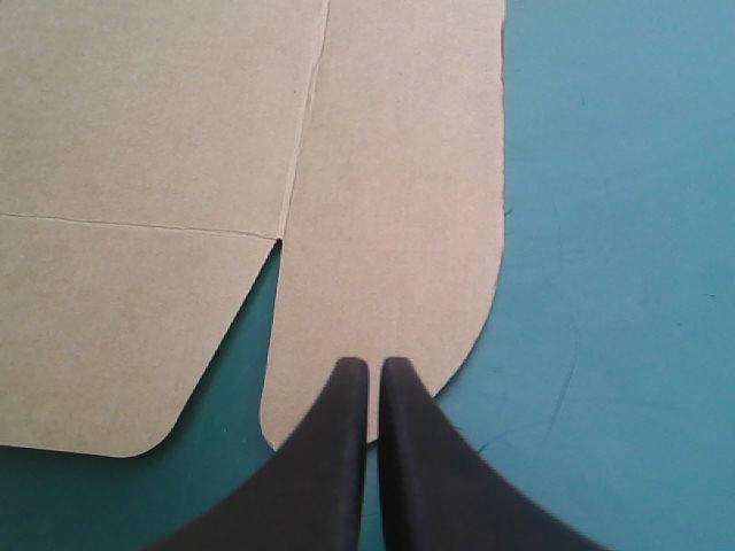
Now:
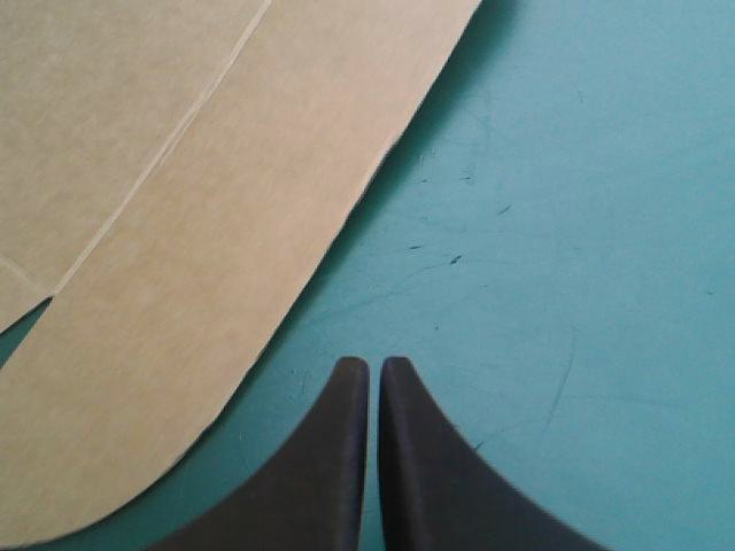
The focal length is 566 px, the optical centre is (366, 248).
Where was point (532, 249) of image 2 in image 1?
[535, 252]
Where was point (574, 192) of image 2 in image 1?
[577, 194]
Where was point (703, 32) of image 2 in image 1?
[703, 36]
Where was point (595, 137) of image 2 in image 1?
[597, 140]
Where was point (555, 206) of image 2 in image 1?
[557, 208]
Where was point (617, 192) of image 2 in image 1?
[619, 195]
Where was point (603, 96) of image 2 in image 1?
[604, 100]
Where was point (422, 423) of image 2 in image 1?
on the gripper
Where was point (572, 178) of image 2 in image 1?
[574, 181]
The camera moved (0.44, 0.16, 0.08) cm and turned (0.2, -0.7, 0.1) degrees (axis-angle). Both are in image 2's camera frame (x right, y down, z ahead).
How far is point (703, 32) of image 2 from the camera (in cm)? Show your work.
Same point in image 1: (703, 36)
Lens distortion: small
Corrected for the turn = (703, 36) rotated by (-0.2, 0.7, -0.1) degrees = (712, 36)
Shift in x = 712 − 703 = 9 px, too small to triangulate
Depth ≈ 27.1 cm
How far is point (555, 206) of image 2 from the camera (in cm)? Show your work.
Same point in image 1: (557, 208)
Lens distortion: small
Corrected for the turn = (557, 208) rotated by (-0.2, 0.7, -0.1) degrees = (565, 209)
Shift in x = 565 − 555 = 10 px
Pixels from centre = 565 − 366 = 199 px
Depth = (focal length × move right − pixels from centre × move ahead) ÷ shift = (566 × 0.44 − 199 × 0.08) ÷ 10 = (249.04 − 15.92) ÷ 10 = 233.12 ÷ 10 = 23.3 cm
